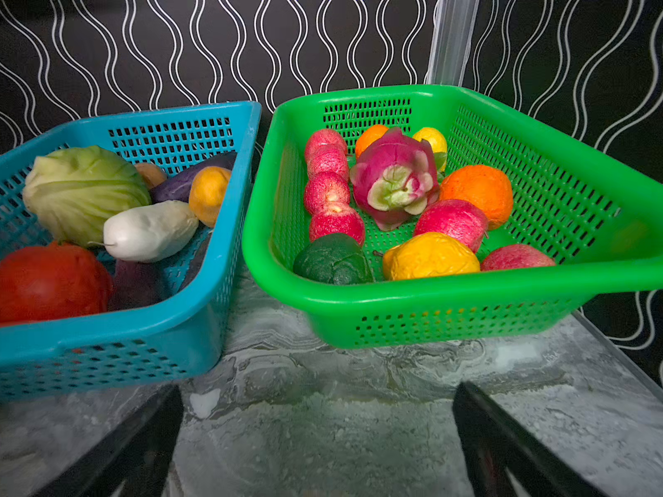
If the gripper moved right, as seen from its wrist camera, would that carry it toward the cabbage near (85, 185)?
Answer:
no
As the camera sees it, are both 'the gripper isn't left of the cabbage' and 'the cabbage isn't right of the gripper' true?
Answer:
yes
